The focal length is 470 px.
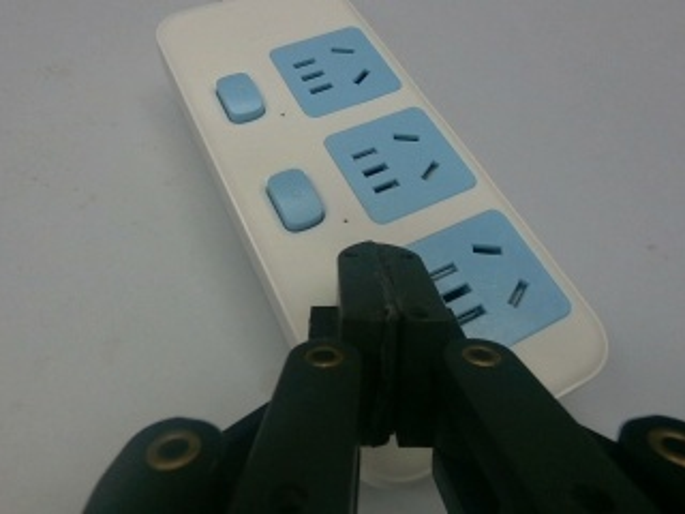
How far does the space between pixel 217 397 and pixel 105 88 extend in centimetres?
13.3

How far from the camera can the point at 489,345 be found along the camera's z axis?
7.4 centimetres

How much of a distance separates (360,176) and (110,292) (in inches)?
3.32

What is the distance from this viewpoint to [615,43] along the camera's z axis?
0.700ft

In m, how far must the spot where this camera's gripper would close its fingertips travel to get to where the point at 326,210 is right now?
0.026

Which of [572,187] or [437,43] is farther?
[437,43]

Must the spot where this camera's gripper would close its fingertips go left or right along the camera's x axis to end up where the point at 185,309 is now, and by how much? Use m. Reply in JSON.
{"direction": "left", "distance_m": 0.055}

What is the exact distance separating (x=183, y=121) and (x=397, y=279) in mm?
128

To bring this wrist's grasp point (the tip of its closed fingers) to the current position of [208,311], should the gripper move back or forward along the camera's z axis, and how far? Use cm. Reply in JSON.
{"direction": "forward", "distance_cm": 2.9}

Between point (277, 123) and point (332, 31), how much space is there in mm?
47

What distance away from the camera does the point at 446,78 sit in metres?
0.196

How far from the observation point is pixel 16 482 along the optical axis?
116 mm

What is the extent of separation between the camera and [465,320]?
113mm

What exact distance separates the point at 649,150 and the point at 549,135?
1.55 inches

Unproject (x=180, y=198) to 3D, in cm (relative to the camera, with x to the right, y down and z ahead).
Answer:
(-5.6, -2.0, 16.0)

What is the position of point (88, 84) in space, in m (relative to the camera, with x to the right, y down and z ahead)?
(-0.101, -0.069, 0.183)

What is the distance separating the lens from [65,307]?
0.139 metres

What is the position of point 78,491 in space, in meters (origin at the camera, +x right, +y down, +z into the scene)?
(-0.067, 0.060, 0.116)

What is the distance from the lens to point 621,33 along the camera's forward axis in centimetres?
21.8

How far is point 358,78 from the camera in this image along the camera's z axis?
151mm

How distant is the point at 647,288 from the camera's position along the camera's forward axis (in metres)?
0.154

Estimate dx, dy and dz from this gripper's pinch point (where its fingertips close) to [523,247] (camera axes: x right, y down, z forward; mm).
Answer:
(41, -9, 11)

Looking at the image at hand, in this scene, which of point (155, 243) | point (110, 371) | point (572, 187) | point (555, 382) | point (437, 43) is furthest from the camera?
point (437, 43)

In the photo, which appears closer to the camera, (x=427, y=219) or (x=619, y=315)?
(x=427, y=219)

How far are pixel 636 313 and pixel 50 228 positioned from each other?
19.3 centimetres

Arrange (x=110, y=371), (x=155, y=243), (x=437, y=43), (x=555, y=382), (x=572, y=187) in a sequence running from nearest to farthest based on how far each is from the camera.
(x=555, y=382)
(x=110, y=371)
(x=155, y=243)
(x=572, y=187)
(x=437, y=43)

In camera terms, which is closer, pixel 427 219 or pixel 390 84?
pixel 427 219
